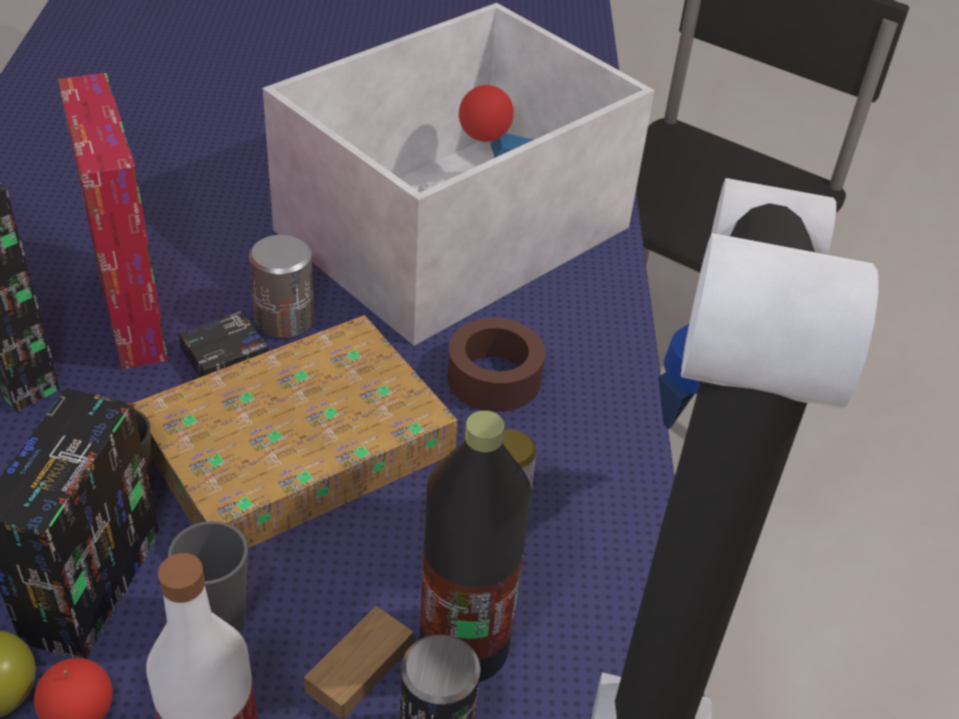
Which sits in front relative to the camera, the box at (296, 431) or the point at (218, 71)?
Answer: Pretty sure it's the box at (296, 431).
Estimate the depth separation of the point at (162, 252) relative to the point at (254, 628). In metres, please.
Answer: The point at (162, 252) sits 0.41 metres further back.
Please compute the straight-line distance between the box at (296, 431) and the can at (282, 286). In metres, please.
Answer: They're about 0.21 metres apart.
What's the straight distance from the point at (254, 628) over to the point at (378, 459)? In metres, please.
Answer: That's roughly 0.22 metres.
